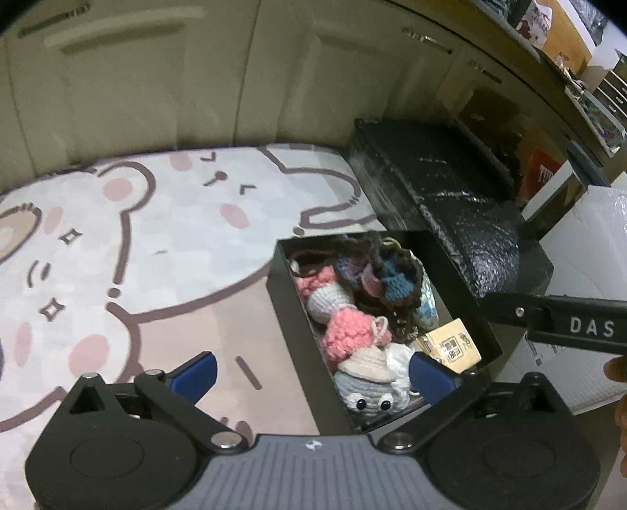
How far does the point at (410, 85) lie from the point of view of this shot? -> Roughly 15.8 inches from the viewpoint.
which of the point at (508, 243) and the point at (158, 376) does the camera see from farther away -> The more distant is the point at (508, 243).
How far does the point at (447, 292) sit from the point at (71, 210)? -> That's roughly 19.4 inches.
Tell me the distance from the viewpoint to the mat near (156, 219). -> Roughly 12.2 inches from the viewpoint.
What is the distance between the camera and the point at (484, 121)? -> Depth: 19.3 inches.
distance camera the point at (71, 210) -> Depth: 11.0 inches.
The point at (447, 292) — depth? -> Roughly 12.7 inches from the viewpoint.
